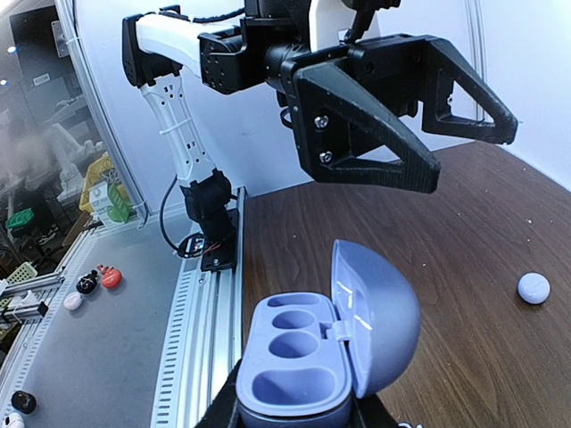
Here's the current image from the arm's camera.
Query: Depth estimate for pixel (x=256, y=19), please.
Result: About 21.6 centimeters
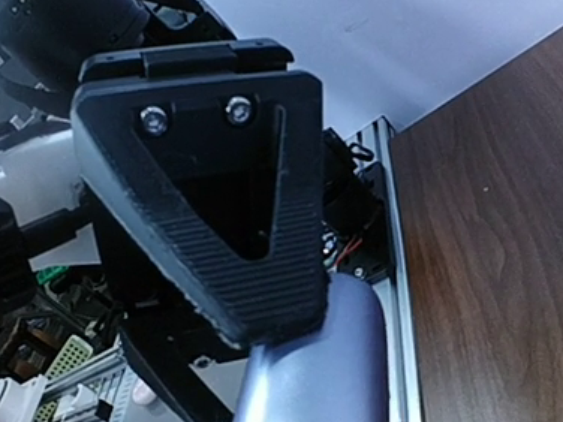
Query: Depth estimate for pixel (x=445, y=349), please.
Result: About 39.4 centimeters
